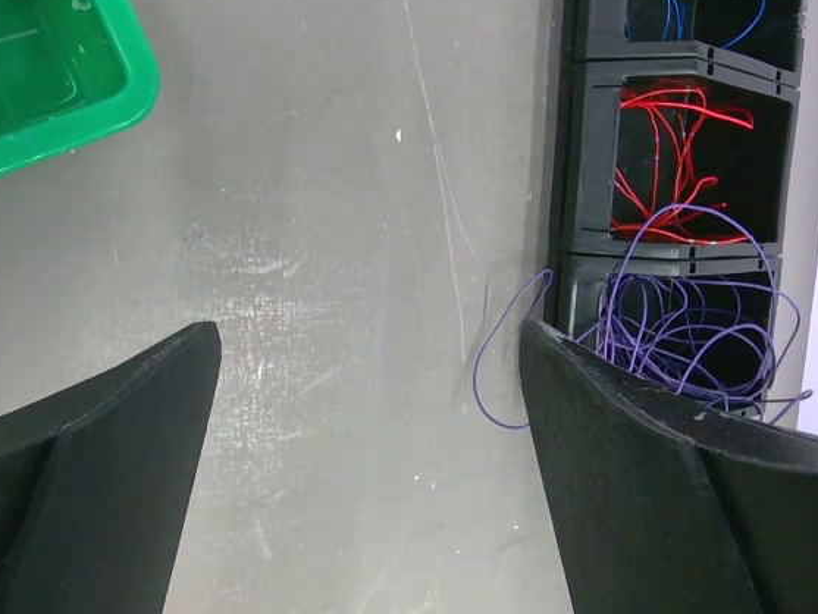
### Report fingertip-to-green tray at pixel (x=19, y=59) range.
7.4 inches, roughly.

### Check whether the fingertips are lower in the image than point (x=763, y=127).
Yes.

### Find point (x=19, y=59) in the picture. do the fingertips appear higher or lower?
In the picture, the fingertips appear lower than point (x=19, y=59).

